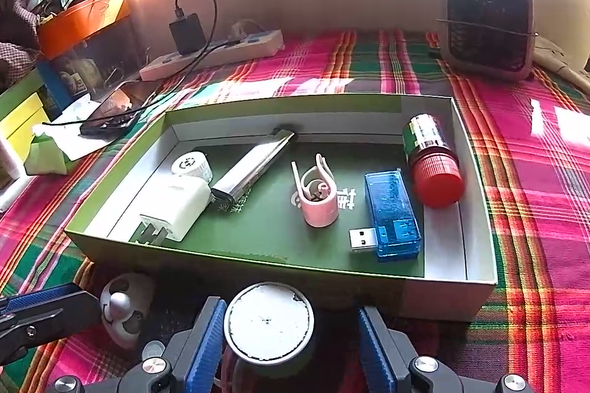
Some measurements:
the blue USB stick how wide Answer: 0.022 m.
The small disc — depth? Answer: 0.123 m.
